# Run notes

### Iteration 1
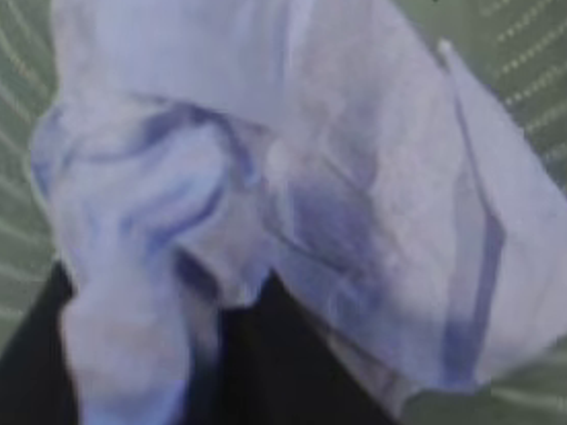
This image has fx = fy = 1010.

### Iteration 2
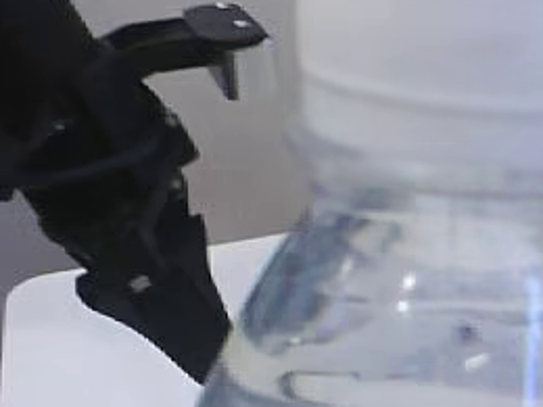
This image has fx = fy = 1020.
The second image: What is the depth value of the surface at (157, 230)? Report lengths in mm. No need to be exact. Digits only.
451

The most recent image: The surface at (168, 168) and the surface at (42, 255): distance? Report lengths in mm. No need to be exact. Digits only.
1125

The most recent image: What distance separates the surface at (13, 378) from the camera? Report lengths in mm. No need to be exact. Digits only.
745

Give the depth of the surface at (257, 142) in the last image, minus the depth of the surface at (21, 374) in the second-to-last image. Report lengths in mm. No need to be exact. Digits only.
1348

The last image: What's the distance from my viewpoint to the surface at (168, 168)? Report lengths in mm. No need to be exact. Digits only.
452

